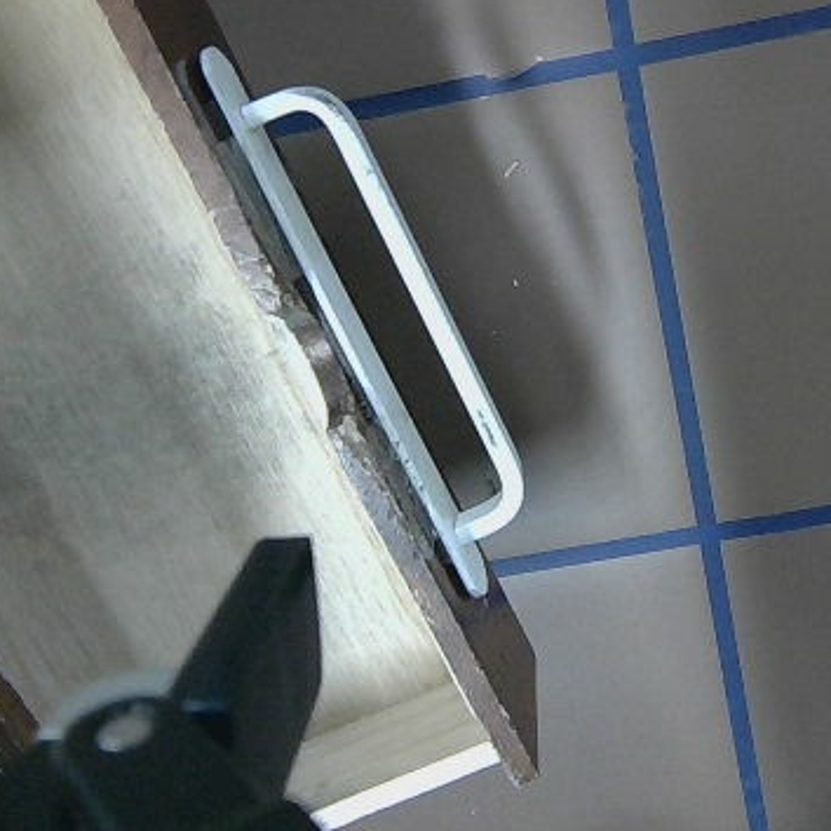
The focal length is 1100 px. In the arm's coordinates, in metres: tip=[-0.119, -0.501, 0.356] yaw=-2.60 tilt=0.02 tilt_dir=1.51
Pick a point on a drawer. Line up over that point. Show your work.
Drawer: pixel (71, 381)
Spot straight below the gripper: (621, 197)
Offset right in the picture ≈ -0.199 m
Offset up in the picture ≈ -0.046 m
Picture right, in the arm's axes = (cos(yaw), sin(yaw)) = (cos(-2.60), sin(-2.60)) = (-0.857, -0.516)
Picture up, in the arm's axes = (-sin(yaw), cos(yaw)) = (0.516, -0.857)
Move = offset right × picture right + offset up × picture up = -0.199 × (-0.857, -0.516) + (-0.046) × (0.516, -0.857) = (0.147, 0.142) m
New position = tip + move = (-0.119, -0.501) + (0.147, 0.142) = (0.028, -0.359) m
Length of the move = √(0.147² + 0.142²) = 0.204 m
Lined up before moving (within 0.02 m)? 0.204 ≥ 0.02, so no
